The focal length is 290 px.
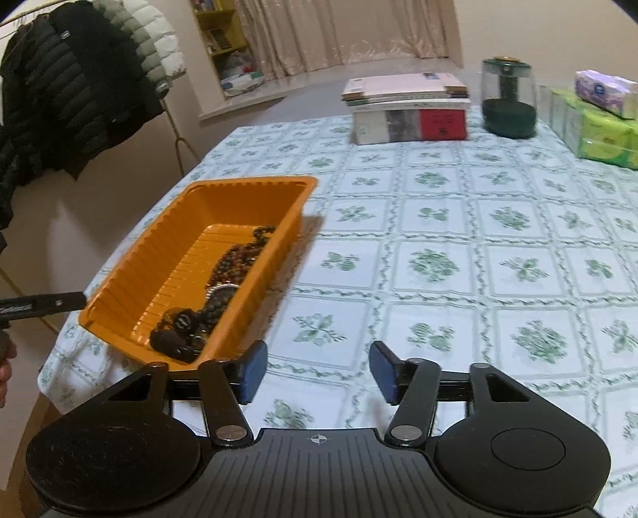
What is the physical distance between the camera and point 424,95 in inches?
17.32

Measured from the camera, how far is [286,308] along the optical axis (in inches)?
11.57

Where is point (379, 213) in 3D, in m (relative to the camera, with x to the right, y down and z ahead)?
(0.076, -0.077, 0.365)

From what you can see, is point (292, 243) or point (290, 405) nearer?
point (290, 405)

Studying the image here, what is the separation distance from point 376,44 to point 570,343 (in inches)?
84.04

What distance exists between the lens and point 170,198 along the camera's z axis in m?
0.561

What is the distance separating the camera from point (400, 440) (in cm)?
5.4

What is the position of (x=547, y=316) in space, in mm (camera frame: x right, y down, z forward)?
(206, 37, 208)

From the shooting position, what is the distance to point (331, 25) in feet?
4.930

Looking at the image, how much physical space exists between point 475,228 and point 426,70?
1.241 m

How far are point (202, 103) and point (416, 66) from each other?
49.50 inches

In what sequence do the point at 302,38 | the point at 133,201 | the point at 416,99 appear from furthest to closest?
the point at 302,38
the point at 133,201
the point at 416,99

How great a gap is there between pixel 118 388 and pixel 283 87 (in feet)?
5.699

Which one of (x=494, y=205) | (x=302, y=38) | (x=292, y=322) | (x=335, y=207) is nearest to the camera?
(x=292, y=322)

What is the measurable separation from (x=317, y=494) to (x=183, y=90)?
189.7cm

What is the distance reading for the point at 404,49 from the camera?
5.013ft

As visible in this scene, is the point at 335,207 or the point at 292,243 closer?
the point at 292,243

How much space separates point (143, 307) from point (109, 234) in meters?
1.240

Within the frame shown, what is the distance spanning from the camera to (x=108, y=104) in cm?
65.9

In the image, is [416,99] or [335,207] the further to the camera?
[416,99]

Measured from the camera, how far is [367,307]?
0.895 feet

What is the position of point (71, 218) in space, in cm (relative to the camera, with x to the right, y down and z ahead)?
(-112.9, -25.6, 99.8)

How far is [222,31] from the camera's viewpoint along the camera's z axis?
1.651 metres
